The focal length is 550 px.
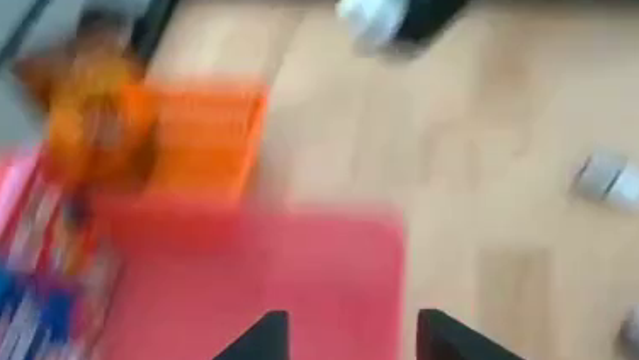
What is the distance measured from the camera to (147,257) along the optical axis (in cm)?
38.6

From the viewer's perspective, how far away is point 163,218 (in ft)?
1.168

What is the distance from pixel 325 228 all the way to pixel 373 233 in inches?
1.15

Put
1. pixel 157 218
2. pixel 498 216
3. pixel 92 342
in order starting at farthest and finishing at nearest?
1. pixel 498 216
2. pixel 157 218
3. pixel 92 342

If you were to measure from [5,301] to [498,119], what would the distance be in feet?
1.232

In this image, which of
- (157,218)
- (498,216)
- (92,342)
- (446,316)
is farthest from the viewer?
(498,216)

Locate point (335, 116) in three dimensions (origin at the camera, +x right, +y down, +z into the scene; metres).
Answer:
(0.013, -0.052, 0.470)

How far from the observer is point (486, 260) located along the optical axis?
376mm

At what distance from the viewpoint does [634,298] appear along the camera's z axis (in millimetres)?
354

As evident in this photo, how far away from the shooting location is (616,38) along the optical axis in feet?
1.683

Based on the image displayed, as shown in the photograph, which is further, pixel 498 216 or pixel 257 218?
pixel 498 216

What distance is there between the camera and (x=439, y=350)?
0.089 m

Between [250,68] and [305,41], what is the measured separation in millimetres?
61

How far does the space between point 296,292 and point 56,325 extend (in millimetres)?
151

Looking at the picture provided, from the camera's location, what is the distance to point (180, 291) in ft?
1.213

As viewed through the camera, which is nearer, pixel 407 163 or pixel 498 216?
pixel 498 216

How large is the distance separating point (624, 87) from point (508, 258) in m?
0.205

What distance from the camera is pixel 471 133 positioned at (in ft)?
1.477

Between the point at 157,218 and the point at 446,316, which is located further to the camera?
the point at 157,218

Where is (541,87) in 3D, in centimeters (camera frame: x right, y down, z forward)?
(18.6, -7.7, 47.9)

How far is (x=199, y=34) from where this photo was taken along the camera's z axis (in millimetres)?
546

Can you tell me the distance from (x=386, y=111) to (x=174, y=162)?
18.0 centimetres

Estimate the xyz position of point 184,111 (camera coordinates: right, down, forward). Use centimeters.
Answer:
(-10.4, -5.2, 42.5)
